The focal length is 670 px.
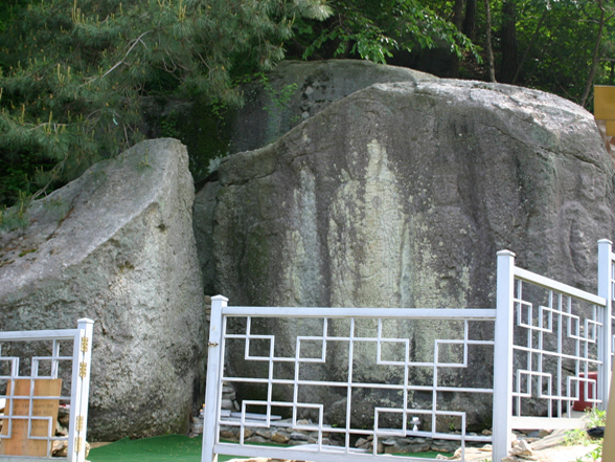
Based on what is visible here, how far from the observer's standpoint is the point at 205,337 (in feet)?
27.2

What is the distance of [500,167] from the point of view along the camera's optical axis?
24.9ft

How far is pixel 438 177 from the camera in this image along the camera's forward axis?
25.5 feet

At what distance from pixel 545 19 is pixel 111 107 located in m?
8.93

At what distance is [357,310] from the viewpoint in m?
4.54

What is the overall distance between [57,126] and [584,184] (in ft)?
19.6

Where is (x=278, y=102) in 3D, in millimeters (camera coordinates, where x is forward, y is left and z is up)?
(9763, 425, 1890)

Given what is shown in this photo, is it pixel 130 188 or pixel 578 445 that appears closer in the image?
pixel 578 445

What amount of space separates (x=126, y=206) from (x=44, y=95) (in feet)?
5.96

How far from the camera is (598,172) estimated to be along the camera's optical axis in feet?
25.4

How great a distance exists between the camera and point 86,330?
516 centimetres

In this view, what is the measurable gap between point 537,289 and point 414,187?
175 cm

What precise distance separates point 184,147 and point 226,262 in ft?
5.16

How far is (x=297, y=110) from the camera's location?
9774 millimetres

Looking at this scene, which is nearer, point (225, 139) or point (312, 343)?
point (312, 343)

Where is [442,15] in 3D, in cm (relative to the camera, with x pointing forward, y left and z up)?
(1379, -278, 443)

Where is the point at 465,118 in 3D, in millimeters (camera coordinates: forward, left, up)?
(7800, -1835, 1299)

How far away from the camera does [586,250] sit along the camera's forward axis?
747cm

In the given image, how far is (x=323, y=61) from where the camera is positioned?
401 inches

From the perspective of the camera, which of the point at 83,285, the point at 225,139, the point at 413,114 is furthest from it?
the point at 225,139

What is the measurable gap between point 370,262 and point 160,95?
15.3 feet

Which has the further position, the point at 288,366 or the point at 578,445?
the point at 288,366

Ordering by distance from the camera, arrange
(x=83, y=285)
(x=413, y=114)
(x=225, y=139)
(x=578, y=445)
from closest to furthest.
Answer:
(x=578, y=445)
(x=83, y=285)
(x=413, y=114)
(x=225, y=139)
